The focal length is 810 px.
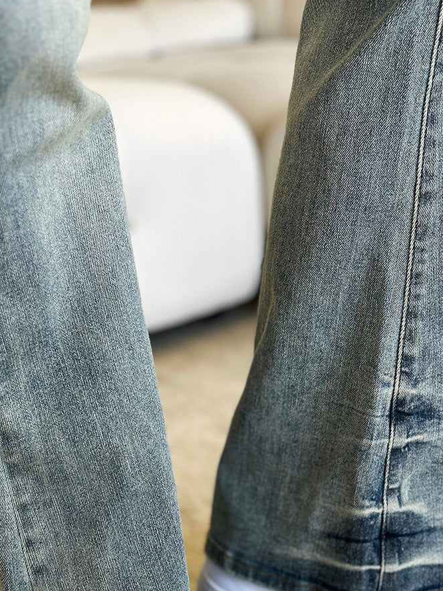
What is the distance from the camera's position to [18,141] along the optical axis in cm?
36

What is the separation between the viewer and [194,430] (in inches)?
37.6

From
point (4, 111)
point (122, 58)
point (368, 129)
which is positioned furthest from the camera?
point (122, 58)

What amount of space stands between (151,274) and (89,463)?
2.30 feet

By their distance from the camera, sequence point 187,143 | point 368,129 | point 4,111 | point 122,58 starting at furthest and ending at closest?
point 122,58
point 187,143
point 368,129
point 4,111

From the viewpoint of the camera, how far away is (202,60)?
67.6 inches

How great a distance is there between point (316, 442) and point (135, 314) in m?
0.17

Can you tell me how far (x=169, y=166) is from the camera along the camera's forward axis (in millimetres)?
1087

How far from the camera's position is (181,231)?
1121mm

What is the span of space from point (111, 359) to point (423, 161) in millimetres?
207

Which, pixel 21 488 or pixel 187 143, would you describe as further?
pixel 187 143

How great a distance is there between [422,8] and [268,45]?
151cm

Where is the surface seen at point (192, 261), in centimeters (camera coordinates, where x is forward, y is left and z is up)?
(114, 4, 5)

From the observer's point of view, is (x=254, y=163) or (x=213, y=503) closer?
(x=213, y=503)

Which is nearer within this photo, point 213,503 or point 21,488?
point 21,488

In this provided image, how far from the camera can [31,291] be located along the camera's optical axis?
38 cm

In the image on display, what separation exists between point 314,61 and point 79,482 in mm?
283

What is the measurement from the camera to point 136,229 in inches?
42.1

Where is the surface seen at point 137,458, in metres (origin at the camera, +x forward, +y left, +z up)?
(0.42, 0.04, -0.09)

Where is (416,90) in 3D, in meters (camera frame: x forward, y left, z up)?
(0.45, -0.11, 0.11)

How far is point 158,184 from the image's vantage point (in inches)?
42.5

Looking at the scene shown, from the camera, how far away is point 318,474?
514 millimetres

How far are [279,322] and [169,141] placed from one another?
25.0 inches
